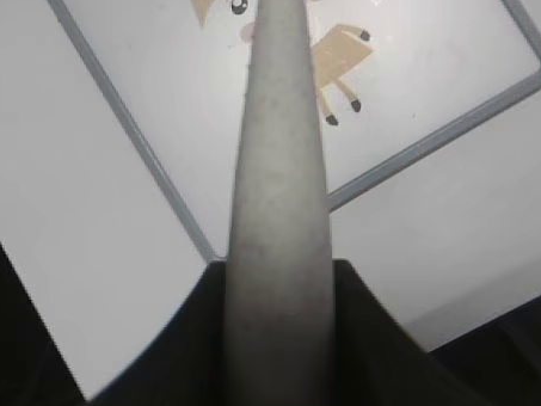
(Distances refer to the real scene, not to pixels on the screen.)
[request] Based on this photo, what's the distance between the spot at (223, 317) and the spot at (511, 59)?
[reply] 27 cm
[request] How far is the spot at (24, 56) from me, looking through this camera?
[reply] 35 cm
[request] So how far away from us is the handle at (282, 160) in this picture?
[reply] 11 cm
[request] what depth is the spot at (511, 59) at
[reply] 31 cm
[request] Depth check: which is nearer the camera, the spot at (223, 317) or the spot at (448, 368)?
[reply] the spot at (223, 317)
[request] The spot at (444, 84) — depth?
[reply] 31 cm
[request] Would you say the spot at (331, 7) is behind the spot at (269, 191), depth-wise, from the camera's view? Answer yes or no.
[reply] yes
